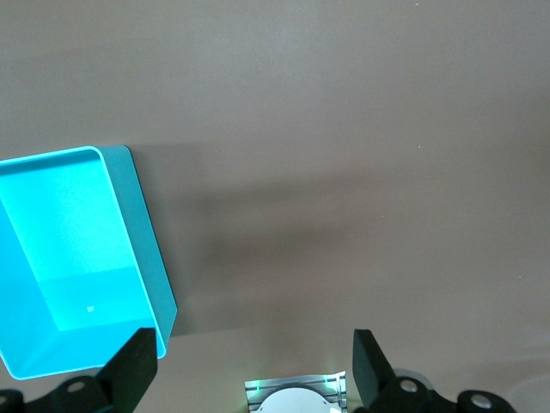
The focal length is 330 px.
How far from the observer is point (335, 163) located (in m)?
0.516

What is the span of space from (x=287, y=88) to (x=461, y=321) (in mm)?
517

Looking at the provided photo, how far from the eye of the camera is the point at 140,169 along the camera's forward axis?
1.680 feet

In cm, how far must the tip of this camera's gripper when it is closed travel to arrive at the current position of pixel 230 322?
46.4

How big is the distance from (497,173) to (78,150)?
0.603m

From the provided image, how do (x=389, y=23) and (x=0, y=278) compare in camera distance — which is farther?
(x=0, y=278)

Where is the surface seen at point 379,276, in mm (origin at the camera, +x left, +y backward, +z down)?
(-177, -577, 115)

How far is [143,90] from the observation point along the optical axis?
1.568 feet

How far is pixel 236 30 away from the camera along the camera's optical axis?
1.498 ft

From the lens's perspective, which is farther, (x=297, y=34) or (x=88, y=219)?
(x=88, y=219)

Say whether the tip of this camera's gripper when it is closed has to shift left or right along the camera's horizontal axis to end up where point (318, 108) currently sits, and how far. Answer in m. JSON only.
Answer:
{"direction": "right", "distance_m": 0.070}

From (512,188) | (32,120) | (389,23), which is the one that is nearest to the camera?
(389,23)

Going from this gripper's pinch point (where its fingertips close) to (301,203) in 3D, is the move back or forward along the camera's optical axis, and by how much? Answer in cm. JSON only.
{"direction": "forward", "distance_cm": 37.0}

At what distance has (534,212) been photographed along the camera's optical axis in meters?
0.546

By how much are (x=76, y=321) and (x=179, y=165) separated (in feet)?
1.137

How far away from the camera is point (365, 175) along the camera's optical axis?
522 mm

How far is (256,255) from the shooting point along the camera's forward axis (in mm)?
561

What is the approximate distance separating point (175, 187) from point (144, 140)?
8.2 centimetres

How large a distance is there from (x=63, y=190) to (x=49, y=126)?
9.7 centimetres

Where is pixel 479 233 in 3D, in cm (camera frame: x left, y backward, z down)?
(-33.9, -55.6, 3.9)

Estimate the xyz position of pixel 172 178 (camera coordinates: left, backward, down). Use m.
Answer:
(0.164, -0.518, -0.049)

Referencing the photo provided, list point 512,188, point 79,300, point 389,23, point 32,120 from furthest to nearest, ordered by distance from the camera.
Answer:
point 79,300 → point 512,188 → point 32,120 → point 389,23

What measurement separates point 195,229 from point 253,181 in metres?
0.125

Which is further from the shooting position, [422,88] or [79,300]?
[79,300]

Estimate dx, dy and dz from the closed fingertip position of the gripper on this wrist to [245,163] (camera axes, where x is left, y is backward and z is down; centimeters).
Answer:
(3.9, -34.9, -13.3)

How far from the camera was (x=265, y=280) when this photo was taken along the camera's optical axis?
0.575 metres

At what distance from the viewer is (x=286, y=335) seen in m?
0.611
